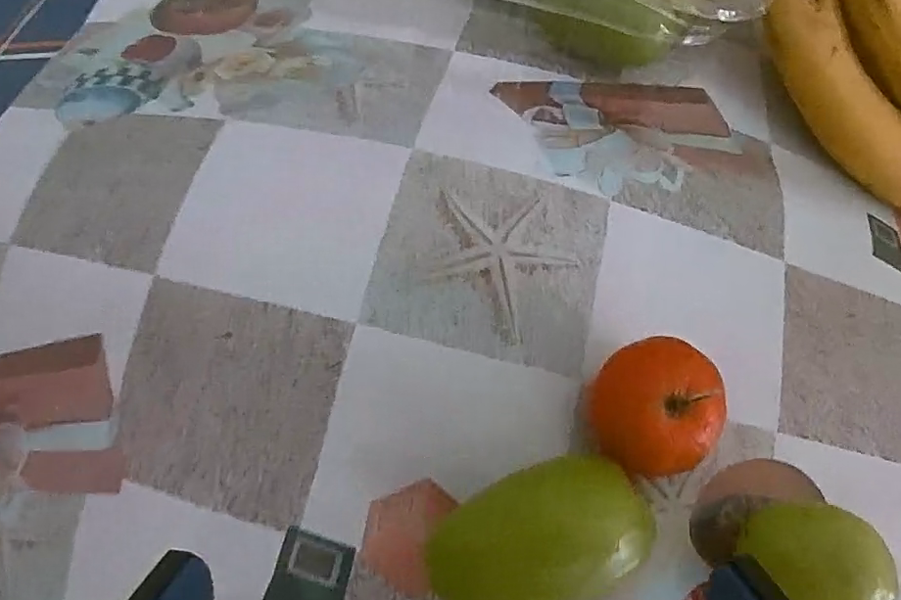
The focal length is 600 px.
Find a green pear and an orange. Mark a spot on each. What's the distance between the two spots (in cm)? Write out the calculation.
Green pear: pixel (556, 531), depth ~ 12.9 cm
Orange: pixel (654, 403), depth ~ 14.4 cm
Gap across the image ~ 3.9 cm
Depth gap = 14.4 - 12.9 = 1.5 cm
Total distance = sqrt(gap across the image**2 + depth gap**2) = sqrt(3.9**2 + 1.5**2) = 4.2 cm
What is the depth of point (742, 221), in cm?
19.3
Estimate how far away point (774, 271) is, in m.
0.187
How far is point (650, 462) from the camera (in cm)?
14.8
